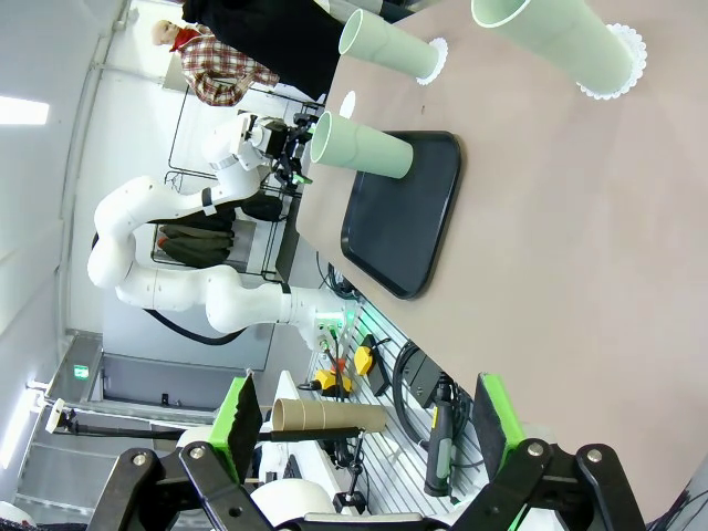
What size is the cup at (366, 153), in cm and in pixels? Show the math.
Actual span ≈ 16.9 cm
Edge pixels: (314, 134), (408, 169)
Span in the image = √((408 - 314)² + (169 - 134)²) = 100 px
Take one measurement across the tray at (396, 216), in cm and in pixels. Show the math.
Actual span ≈ 26.3 cm
Edge pixels: (378, 281), (420, 132)
Span in the image = √((420 - 378)² + (281 - 132)²) = 155 px
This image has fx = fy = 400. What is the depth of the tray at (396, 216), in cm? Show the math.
Depth = focal length × actual span / span in the image = 400 × 26.3 / 155 = 67.9 cm
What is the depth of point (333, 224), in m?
0.950
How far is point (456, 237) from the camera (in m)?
0.532
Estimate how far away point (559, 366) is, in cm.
35.5
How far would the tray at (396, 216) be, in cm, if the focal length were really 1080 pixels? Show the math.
Depth = focal length × actual span / span in the image = 1080 × 26.3 / 155 = 183.3 cm
